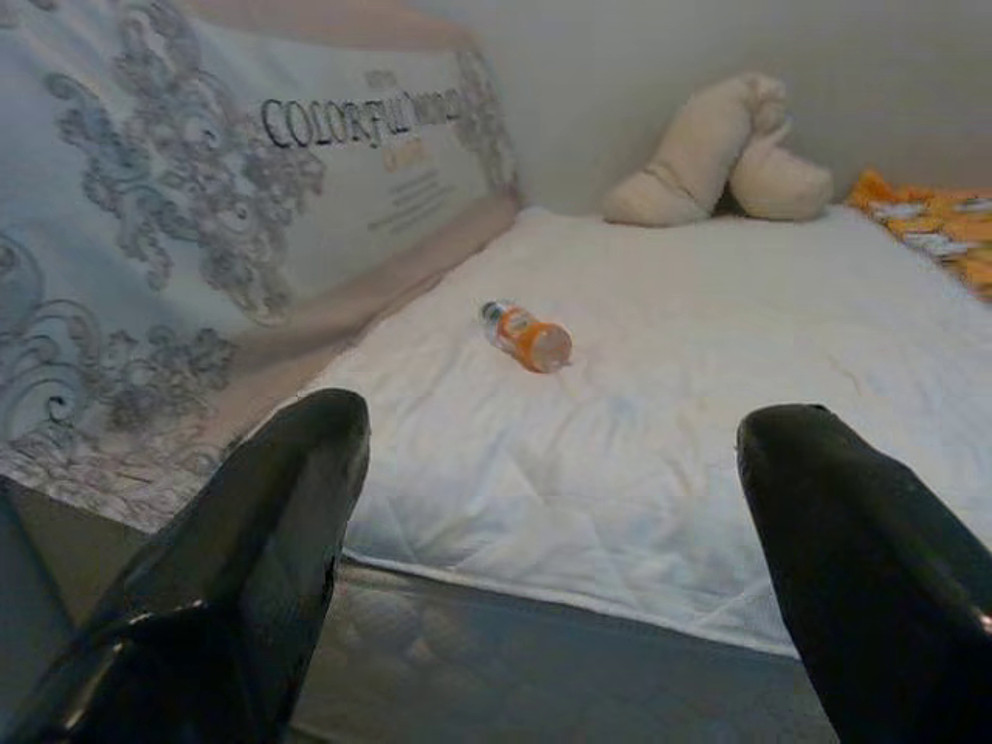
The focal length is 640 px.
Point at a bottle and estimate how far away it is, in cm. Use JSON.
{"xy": [538, 344], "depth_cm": 72.9}
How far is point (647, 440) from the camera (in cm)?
59.6
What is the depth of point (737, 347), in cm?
76.4
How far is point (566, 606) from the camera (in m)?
0.506
